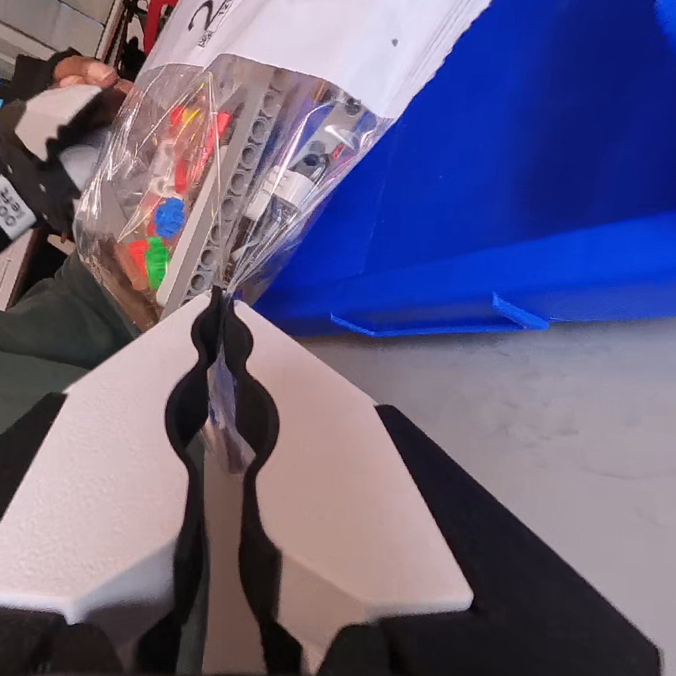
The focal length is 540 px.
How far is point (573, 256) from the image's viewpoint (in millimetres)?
147

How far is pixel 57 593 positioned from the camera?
0.06 m

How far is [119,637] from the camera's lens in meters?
0.07

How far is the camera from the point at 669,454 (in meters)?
0.17

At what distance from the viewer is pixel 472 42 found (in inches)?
11.46

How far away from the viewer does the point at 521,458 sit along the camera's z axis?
0.647ft

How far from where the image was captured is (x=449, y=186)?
270 mm

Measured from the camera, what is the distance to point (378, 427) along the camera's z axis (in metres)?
0.09

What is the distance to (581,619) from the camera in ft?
0.23

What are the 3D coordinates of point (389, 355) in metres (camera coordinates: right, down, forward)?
(0.021, 0.008, 0.265)
